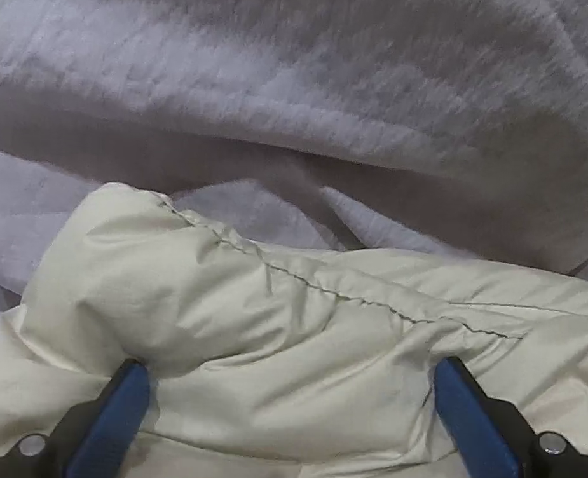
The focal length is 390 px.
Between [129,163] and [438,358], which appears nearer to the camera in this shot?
[438,358]

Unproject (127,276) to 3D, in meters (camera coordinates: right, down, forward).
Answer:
(-0.042, 0.009, 0.092)

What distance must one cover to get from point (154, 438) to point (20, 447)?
40 millimetres

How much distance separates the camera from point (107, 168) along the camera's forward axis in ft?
0.486

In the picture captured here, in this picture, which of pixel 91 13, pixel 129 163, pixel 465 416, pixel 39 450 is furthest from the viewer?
pixel 129 163

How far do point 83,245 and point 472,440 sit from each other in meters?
0.112

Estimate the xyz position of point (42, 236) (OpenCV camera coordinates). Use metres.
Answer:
(-0.115, -0.003, 0.154)

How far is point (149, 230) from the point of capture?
100 mm

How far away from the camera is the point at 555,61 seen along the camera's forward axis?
0.305ft

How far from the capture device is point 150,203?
0.337ft

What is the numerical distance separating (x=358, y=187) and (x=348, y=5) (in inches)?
2.52

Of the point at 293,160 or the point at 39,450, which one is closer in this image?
the point at 39,450

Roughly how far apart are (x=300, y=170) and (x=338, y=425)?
86 millimetres

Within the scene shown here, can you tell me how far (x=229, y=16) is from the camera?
0.112 meters

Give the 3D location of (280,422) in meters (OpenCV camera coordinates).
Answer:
(-0.003, 0.047, 0.094)

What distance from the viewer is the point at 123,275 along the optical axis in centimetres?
9.2

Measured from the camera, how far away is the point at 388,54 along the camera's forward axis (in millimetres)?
108

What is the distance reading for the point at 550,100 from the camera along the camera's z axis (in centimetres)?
10.0

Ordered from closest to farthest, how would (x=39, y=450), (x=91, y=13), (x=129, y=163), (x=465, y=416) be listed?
(x=39, y=450)
(x=465, y=416)
(x=91, y=13)
(x=129, y=163)

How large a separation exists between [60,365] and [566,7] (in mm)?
186

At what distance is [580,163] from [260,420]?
13.6 centimetres

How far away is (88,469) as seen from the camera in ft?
0.212

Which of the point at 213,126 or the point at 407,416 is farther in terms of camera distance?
the point at 213,126
